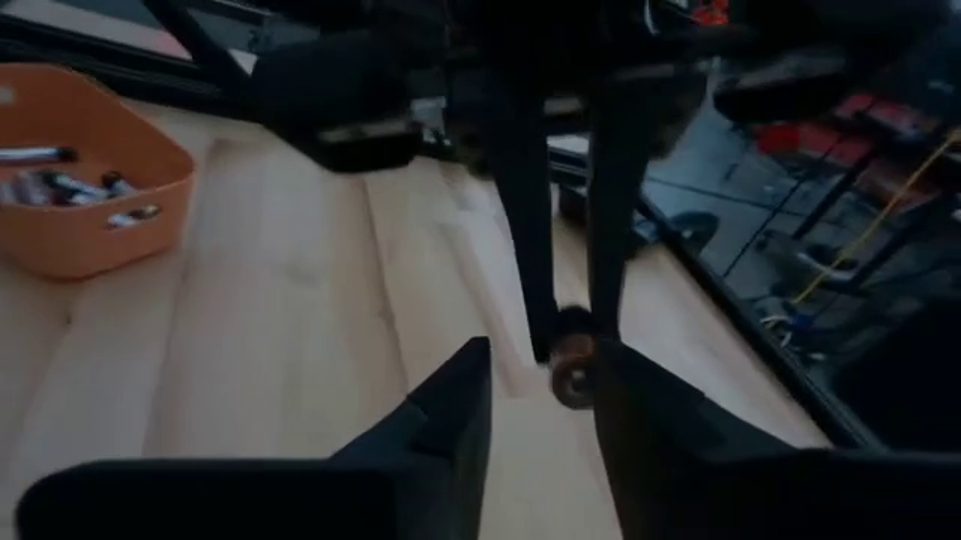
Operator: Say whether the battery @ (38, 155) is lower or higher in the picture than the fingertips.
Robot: higher
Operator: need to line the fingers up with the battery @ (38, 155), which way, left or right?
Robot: left
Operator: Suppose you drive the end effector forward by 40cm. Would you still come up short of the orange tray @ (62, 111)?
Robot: no
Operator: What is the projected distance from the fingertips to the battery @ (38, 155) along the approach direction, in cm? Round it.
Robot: 25cm
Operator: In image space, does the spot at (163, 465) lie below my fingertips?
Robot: yes
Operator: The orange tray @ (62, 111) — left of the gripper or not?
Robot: yes
